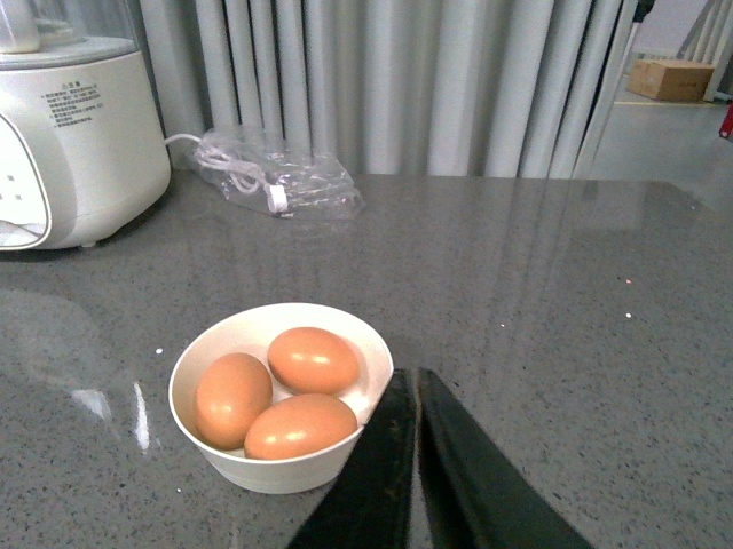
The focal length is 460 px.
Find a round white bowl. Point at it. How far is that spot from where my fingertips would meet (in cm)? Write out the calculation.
Where the fingertips would meet: pixel (403, 382), depth: about 10.0 cm
Round white bowl: pixel (245, 332), depth: about 28.5 cm
Ahead = object depth - fingertip depth = 28.5 - 10.0 = 18.5 cm
Right of the fingertips: about -8.4 cm
Down from the fingertips: about 1.0 cm
Distance = sqrt(ahead^2 + right^2 + down^2) = sqrt(18.5^2 + (-8.4)^2 + 1.0^2) = 20.3 cm
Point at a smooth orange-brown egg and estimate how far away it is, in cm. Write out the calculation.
Location: (304, 423)
Edges: (246, 439), (352, 412)
Apparent span = sqrt((352 - 246)^2 + (439 - 412)^2) = 109 px
Actual span: about 5.4 cm
Depth = focal length * actual span / apparent span = 460 * 5.4 / 109 = 22.8 cm
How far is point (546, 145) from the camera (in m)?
0.631
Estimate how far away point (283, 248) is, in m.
0.461
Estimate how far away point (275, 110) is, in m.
0.607
